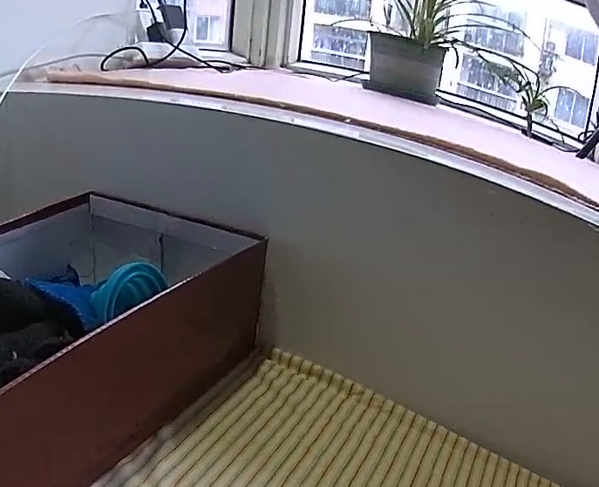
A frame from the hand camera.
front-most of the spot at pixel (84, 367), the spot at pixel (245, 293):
The spot at pixel (84, 367)
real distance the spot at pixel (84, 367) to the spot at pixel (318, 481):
6.6 inches
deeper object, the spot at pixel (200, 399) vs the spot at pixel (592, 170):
The spot at pixel (592, 170)
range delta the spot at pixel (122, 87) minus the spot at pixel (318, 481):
7.0 inches
